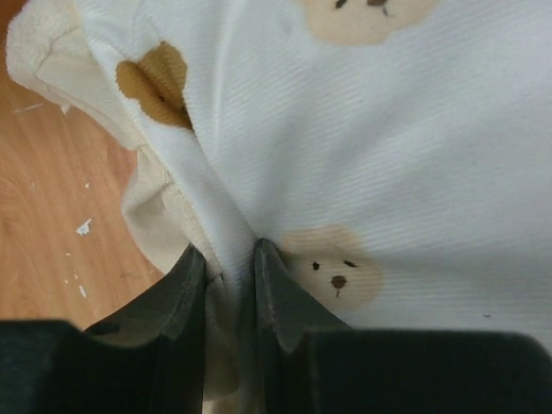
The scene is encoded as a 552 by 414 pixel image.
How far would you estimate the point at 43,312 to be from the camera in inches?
10.64

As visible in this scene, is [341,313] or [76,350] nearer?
[76,350]

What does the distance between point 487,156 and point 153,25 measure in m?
0.097

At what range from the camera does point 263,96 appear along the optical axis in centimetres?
10.6

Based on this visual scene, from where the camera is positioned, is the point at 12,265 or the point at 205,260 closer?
the point at 205,260

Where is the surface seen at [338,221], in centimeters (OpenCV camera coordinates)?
(1.6, 0.4, 10.5)

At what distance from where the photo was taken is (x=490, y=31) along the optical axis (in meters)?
0.082

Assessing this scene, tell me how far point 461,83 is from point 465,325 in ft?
0.175

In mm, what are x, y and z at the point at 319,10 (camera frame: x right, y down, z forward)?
(10, -46, 96)

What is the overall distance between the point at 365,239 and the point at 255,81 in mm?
49

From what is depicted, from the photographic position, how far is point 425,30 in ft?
0.280

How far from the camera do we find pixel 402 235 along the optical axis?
9.7 centimetres

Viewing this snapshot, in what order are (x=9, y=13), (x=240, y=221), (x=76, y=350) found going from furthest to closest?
(x=9, y=13) → (x=240, y=221) → (x=76, y=350)

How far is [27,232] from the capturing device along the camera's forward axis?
0.272 m

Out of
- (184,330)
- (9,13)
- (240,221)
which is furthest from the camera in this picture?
(9,13)

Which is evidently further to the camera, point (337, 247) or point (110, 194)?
point (110, 194)

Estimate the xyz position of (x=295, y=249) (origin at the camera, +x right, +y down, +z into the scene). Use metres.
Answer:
(0.005, 0.012, 0.118)

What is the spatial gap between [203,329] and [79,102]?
0.315 feet

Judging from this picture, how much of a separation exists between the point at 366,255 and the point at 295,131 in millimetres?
36

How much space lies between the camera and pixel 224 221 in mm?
120

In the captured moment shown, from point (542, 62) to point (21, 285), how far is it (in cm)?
30.6

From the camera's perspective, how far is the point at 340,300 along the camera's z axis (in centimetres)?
11.4

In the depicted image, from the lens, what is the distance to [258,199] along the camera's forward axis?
0.118m
